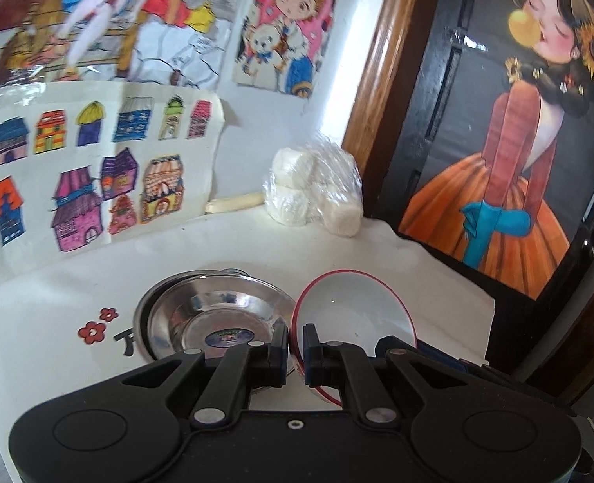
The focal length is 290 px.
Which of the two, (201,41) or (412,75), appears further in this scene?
(412,75)

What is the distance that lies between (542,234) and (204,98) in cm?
101.7

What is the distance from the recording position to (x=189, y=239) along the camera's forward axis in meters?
0.427

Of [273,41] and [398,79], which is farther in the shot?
[398,79]

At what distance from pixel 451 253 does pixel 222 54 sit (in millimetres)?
871

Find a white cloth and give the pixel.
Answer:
[58, 383]

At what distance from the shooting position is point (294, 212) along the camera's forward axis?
0.543 meters

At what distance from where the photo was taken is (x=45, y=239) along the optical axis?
0.272 metres

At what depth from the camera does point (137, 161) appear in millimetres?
354

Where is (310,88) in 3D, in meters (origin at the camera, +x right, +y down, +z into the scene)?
(0.031, -0.347, 0.601)

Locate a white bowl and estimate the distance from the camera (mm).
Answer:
(355, 304), 189 mm

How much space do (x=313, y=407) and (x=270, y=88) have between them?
0.518 metres

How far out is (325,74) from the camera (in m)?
0.617

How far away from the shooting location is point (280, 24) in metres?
0.426

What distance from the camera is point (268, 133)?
56.6 cm

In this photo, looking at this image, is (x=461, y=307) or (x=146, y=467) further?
(x=461, y=307)

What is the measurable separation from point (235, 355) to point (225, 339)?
20.5 cm

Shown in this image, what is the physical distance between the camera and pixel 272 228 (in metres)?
0.533

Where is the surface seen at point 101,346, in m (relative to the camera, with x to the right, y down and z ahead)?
(-0.193, 0.100, 0.228)
